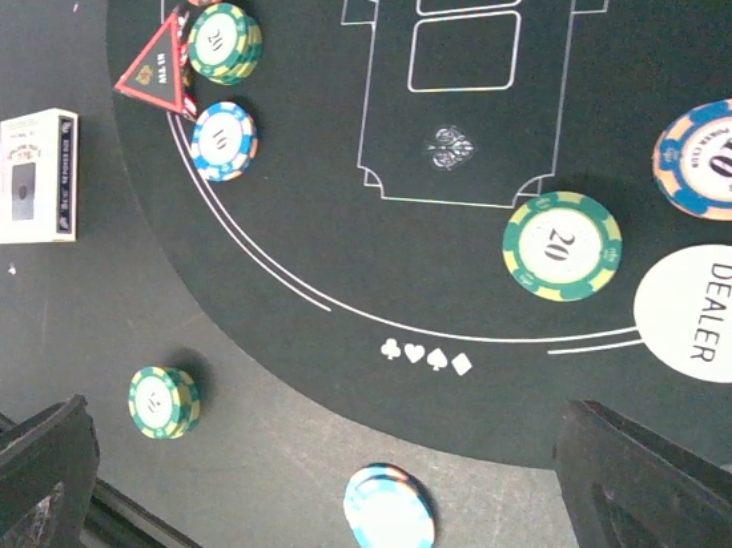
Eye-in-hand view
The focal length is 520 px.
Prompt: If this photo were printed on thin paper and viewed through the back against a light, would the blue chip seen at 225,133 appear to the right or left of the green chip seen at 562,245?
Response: right

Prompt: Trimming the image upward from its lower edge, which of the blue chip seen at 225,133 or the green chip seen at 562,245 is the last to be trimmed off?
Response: the blue chip

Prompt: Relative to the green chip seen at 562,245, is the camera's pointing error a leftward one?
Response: yes

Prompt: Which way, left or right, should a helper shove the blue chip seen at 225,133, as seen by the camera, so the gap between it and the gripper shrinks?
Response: right

